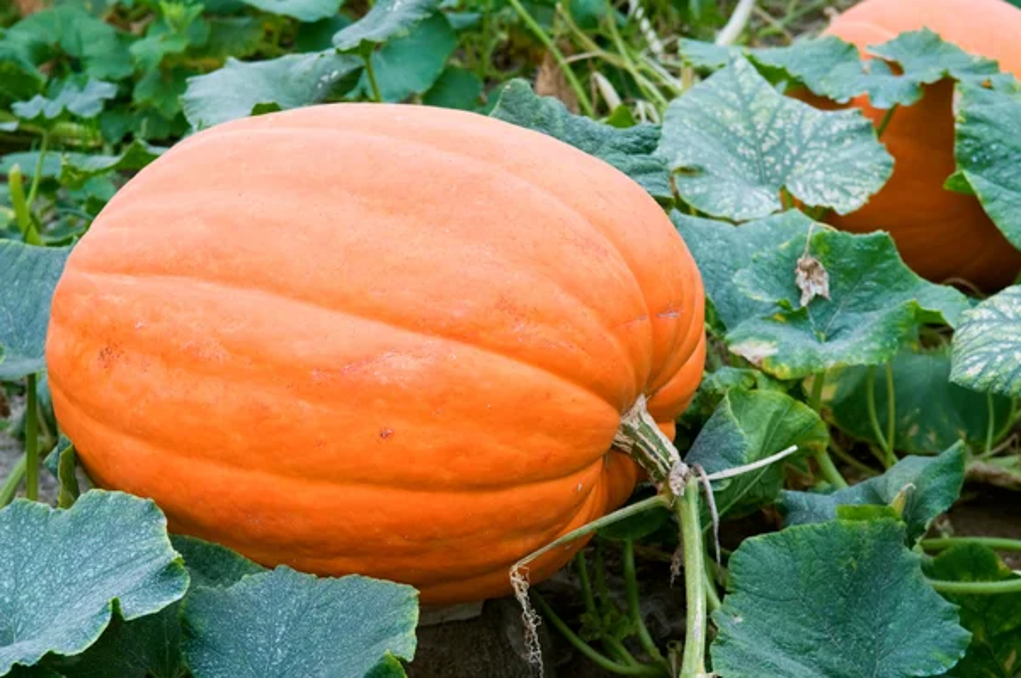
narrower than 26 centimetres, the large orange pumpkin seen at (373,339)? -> no
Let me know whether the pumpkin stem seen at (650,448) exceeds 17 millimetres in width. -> yes
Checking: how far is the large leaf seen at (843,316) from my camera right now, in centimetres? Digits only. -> 173.4
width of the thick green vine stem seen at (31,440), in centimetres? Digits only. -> 1.1
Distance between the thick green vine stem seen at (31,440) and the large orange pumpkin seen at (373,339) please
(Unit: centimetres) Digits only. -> 43.8
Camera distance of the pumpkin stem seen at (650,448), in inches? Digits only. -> 60.6
